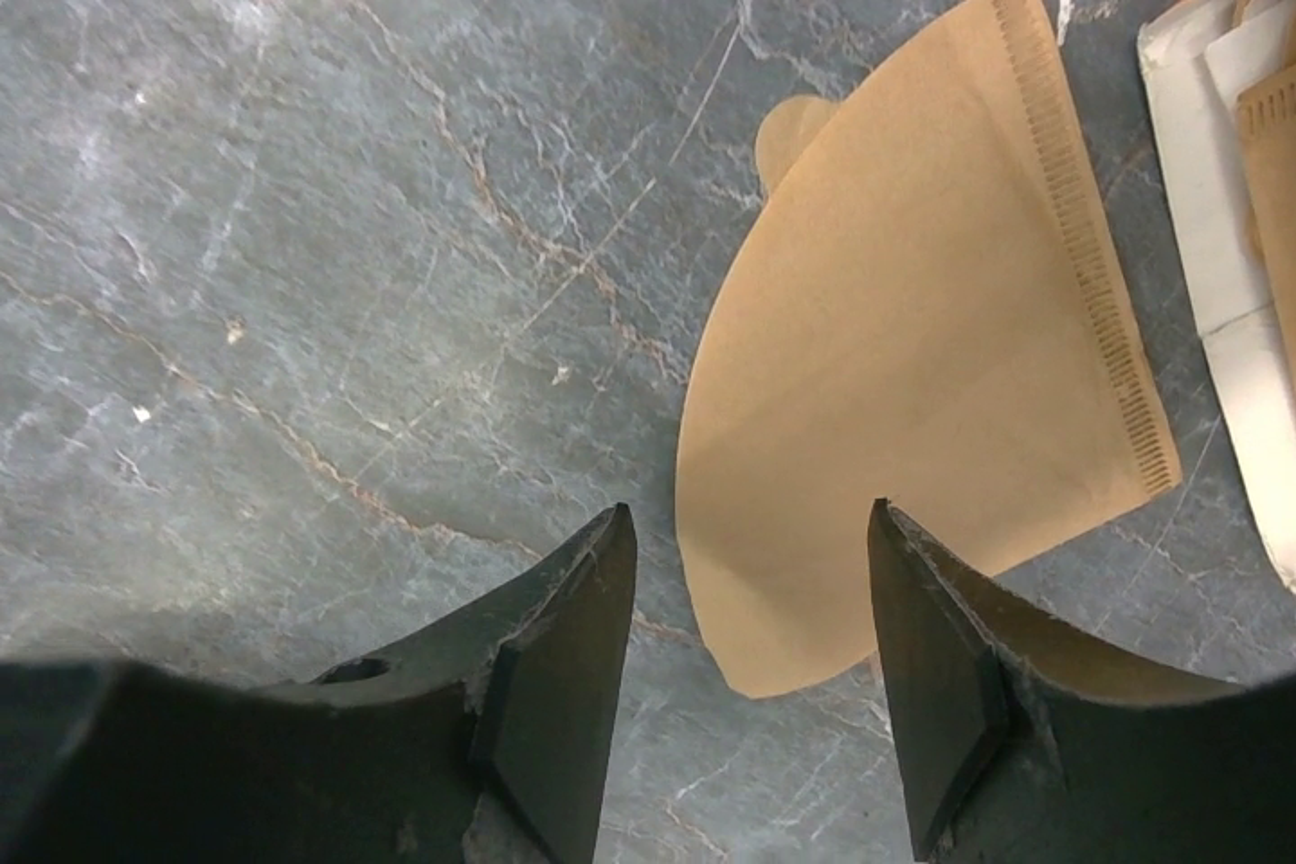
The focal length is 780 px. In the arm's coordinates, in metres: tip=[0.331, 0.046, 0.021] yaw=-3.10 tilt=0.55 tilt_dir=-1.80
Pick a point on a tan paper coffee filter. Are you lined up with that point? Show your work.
Tan paper coffee filter: at (924, 373)
Spot straight below the gripper: (740, 489)
Error right in the picture ≈ 0.038 m
Error up in the picture ≈ 0.023 m
Picture right, in the arm's axes = (cos(yaw), sin(yaw)) = (cos(-3.10), sin(-3.10)) = (-0.999, -0.042)
Picture up, in the arm's axes = (-sin(yaw), cos(yaw)) = (0.042, -0.999)
Move = error right × picture right + error up × picture up = 0.038 × (-0.999, -0.042) + 0.023 × (0.042, -0.999) = (-0.037, -0.025) m
Target = tip + move = (0.331, 0.046) + (-0.037, -0.025) = (0.294, 0.021) m
Length of the move = √((-0.037)² + (-0.025)²) = 0.045 m
Lined up (within 0.02 m)? 0.045 ≥ 0.02, so no
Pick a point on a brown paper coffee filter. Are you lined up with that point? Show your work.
Brown paper coffee filter: at (798, 117)
Spot straight below the gripper: (740, 489)
Error right in the picture ≈ 0.011 m
Error up in the picture ≈ 0.072 m
Picture right, in the arm's axes = (cos(yaw), sin(yaw)) = (cos(-3.10), sin(-3.10)) = (-0.999, -0.042)
Picture up, in the arm's axes = (-sin(yaw), cos(yaw)) = (0.042, -0.999)
Move = error right × picture right + error up × picture up = 0.011 × (-0.999, -0.042) + 0.072 × (0.042, -0.999) = (-0.008, -0.072) m
Target = tip + move = (0.331, 0.046) + (-0.008, -0.072) = (0.323, -0.026) m
Length of the move = √((-0.008)² + (-0.072)²) = 0.072 m
Lined up (within 0.02 m)? 0.072 ≥ 0.02, so no
